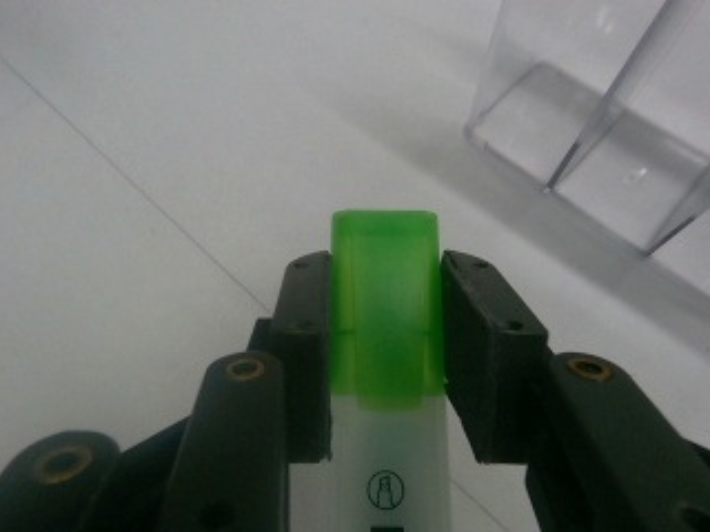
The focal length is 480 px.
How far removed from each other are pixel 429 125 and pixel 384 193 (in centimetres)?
3.9

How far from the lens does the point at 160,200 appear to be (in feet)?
0.619

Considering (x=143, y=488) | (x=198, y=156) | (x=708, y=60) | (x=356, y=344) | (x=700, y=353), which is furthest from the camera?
(x=708, y=60)

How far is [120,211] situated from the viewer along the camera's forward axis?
0.611ft

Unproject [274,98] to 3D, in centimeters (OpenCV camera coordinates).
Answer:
(-3.5, -7.3, 20.9)

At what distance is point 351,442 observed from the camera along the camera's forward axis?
8.2 centimetres

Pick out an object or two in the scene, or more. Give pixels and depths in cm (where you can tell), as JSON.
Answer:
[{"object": "clear organizer", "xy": [653, 167]}, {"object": "highlighter", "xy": [389, 366], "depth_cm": 8.8}]

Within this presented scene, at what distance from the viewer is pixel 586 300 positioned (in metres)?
0.171

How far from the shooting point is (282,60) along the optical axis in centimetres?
21.9

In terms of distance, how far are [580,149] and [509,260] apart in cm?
5.8

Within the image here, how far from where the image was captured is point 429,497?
0.082m

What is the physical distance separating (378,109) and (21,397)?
0.172m

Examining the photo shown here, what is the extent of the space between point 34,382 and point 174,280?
56 millimetres

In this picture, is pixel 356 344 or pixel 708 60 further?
pixel 708 60

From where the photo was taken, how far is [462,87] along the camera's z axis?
212 mm

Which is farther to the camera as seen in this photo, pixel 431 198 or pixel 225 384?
pixel 431 198

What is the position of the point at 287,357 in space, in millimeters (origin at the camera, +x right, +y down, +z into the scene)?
(-11, 14, 75)

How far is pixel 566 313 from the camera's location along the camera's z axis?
169 mm
